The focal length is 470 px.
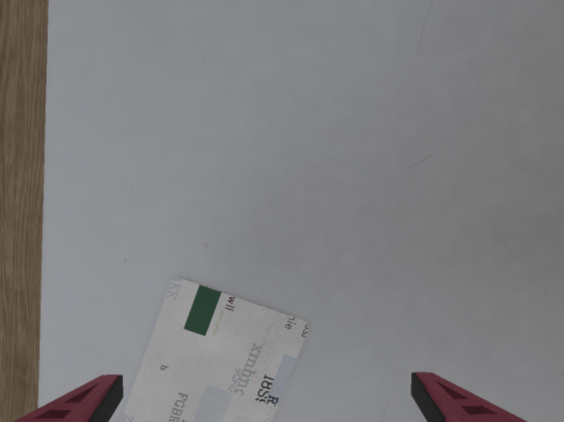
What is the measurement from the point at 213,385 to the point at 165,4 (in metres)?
0.14

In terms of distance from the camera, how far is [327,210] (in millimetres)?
170

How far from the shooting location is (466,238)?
0.571ft

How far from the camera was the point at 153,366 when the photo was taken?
0.17m

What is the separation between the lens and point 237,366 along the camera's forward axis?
176 millimetres

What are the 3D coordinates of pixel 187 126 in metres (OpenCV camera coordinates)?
(-0.033, -0.030, 0.163)

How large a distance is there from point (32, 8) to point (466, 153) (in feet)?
3.10

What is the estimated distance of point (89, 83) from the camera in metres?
0.16

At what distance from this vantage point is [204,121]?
163 mm

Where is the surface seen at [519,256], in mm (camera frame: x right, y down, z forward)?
(89, 17, 176)

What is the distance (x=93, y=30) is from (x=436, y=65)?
0.12 metres

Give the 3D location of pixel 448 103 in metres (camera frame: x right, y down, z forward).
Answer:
(0.059, -0.038, 0.167)

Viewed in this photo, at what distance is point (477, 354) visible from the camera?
18.1 centimetres

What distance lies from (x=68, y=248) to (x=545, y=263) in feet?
0.58

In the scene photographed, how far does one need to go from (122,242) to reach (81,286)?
0.074 feet

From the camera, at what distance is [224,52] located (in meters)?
0.16

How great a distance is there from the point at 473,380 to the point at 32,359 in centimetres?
100.2

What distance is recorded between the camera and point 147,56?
15.9 centimetres
